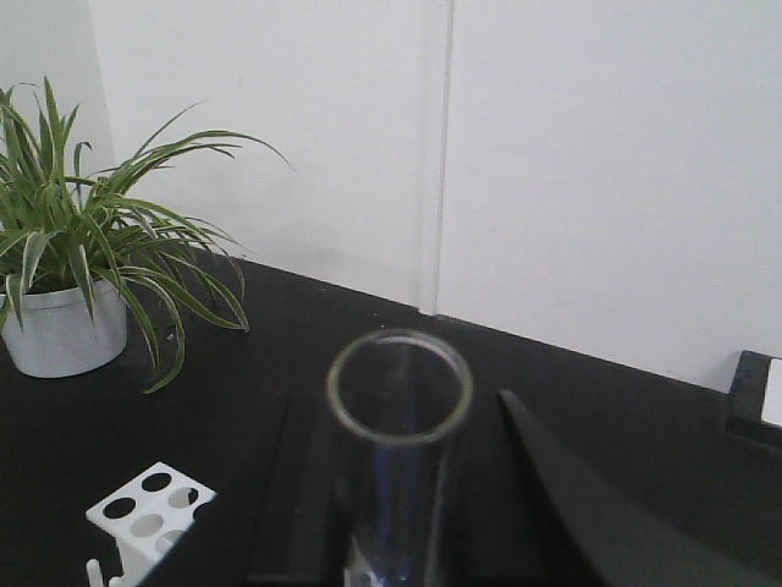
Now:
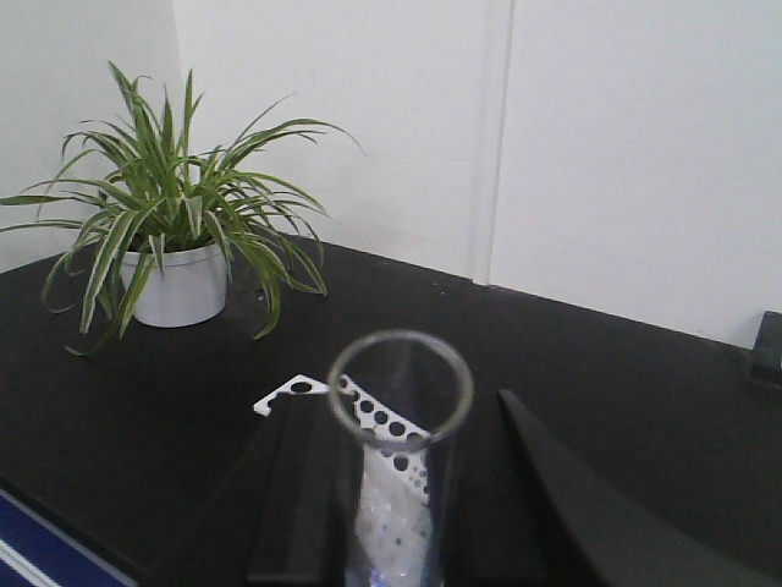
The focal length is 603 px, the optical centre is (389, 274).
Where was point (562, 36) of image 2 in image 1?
[506, 33]
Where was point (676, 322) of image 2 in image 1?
[642, 359]
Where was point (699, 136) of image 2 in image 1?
[663, 149]
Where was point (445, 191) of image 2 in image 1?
[385, 209]
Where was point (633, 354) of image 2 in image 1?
[592, 400]
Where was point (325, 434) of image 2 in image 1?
on the gripper
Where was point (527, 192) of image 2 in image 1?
[474, 212]
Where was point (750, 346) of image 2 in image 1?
[725, 390]
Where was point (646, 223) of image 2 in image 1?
[606, 248]
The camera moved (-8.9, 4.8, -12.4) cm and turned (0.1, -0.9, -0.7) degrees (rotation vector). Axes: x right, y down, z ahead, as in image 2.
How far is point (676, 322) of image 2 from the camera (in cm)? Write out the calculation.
Match in image 1: (642, 359)
Lens distortion: small
Without the rotation = (642, 359) rotated by (-0.1, 0.9, 0.7) degrees = (652, 364)
Shift in y = 364 - 322 = 42 px
Pixels from centre = 364 - 274 = 90 px
Depth = (focal length * move down - pixels from centre * move ahead) / shift = (603 * 4.8 - 90 * (-12.4)) / 42 = (2894.4 - (-1116)) / 42 = 4010.4 / 42 = 95.5 cm
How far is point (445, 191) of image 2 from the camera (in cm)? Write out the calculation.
Match in image 1: (385, 209)
Lens distortion: small
Without the rotation = (385, 209) rotated by (-0.1, 0.9, 0.7) degrees = (395, 210)
Shift in x = 395 - 445 = -50 px
Pixels from centre = 395 - 389 = 6 px
Depth = (focal length * move right - pixels from centre * move ahead) / shift = (603 * (-8.9) - 6 * (-12.4)) / (-50) = (-5366.7 - (-74.4)) / (-50) = -5292.3 / (-50) = 105.8 cm
